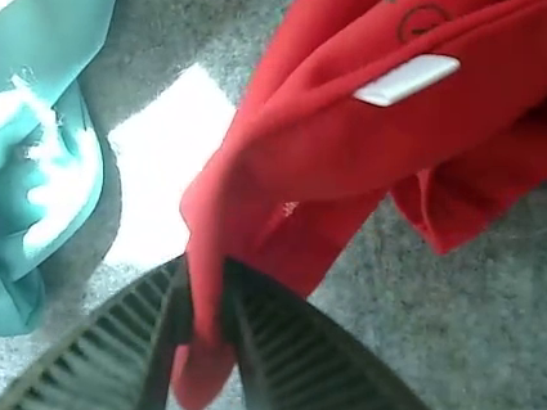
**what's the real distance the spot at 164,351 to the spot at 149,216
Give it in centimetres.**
approximately 11.2 cm

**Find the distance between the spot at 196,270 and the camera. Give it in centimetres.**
approximately 12.6 cm

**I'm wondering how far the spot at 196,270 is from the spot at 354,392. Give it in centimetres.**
approximately 4.8 cm

